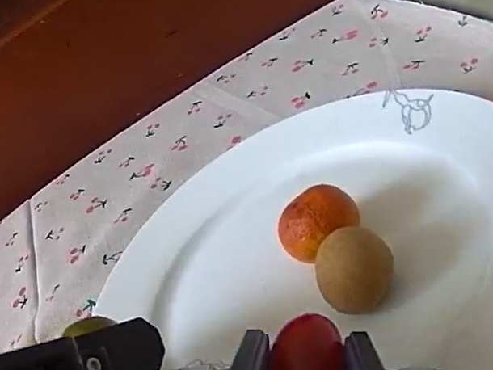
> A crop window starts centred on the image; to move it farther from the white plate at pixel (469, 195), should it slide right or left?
left
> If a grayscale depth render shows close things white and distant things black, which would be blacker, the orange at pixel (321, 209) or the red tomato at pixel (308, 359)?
the orange
